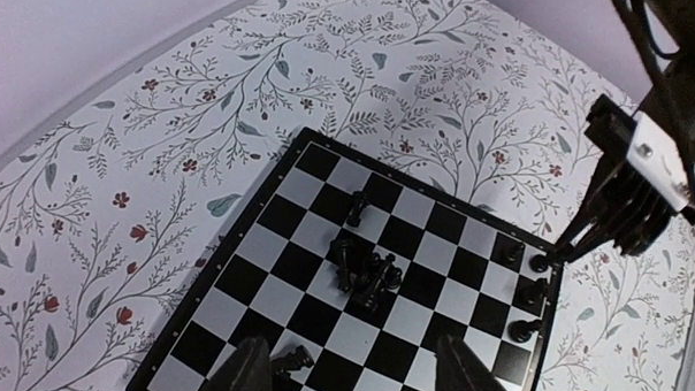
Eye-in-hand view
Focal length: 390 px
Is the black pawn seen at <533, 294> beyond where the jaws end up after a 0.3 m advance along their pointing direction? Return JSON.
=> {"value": false}
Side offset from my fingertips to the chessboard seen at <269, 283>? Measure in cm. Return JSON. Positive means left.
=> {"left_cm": 6.4}
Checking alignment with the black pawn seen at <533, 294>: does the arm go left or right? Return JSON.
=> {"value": "right"}
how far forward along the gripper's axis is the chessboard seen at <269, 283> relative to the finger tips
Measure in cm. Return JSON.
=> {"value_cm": 15.2}
